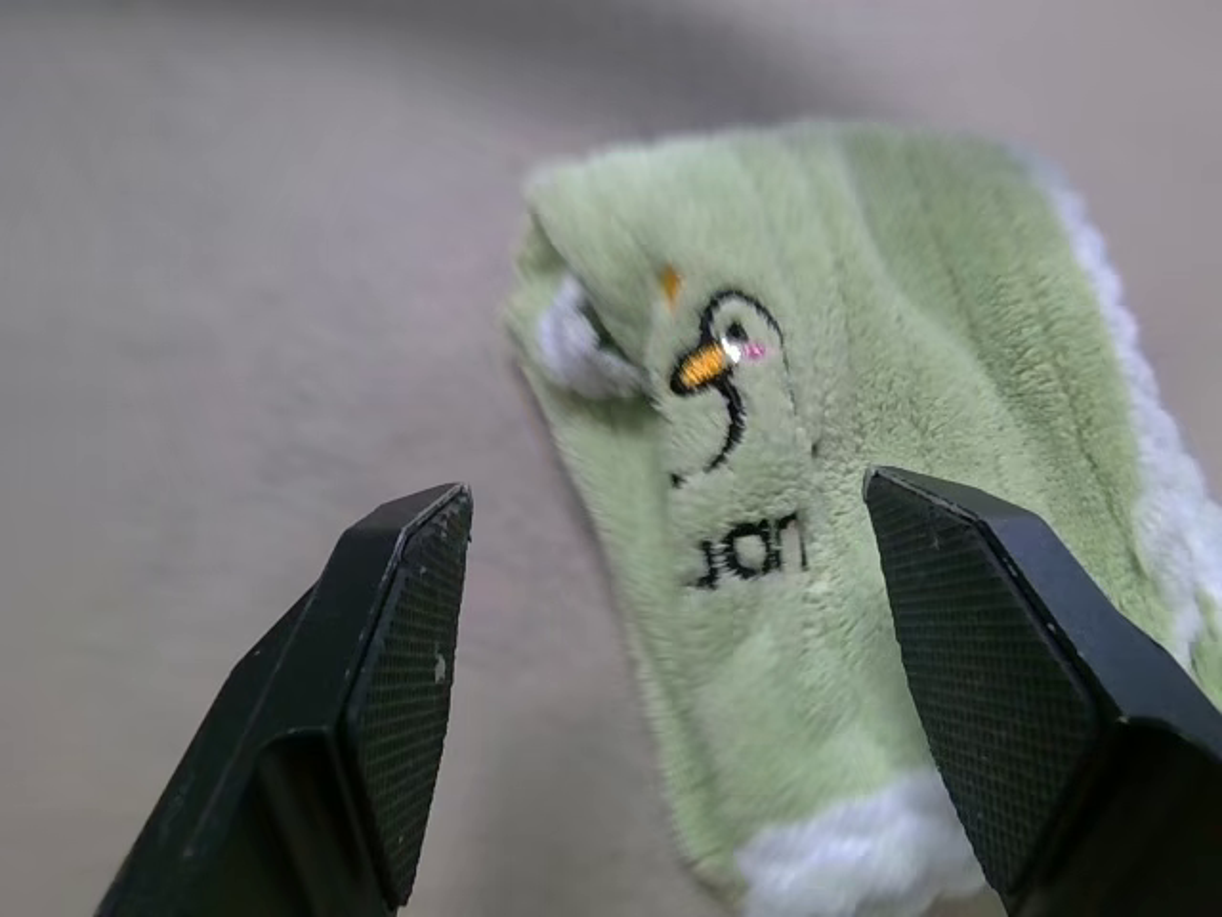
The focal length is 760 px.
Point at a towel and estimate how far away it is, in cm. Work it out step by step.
Position in the image: (757, 316)
Edges: (613, 581), (1157, 401)
Size in pixels = sqrt((1157 - 613)^2 + (581 - 401)^2) = 573 px
Real size ≈ 10.7 cm
Distance from the camera = focal length * real size / size in pixels = 760 * 10.7 / 573 = 14.2 cm
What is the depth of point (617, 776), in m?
0.124
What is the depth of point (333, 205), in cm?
16.3
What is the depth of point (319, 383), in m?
0.144
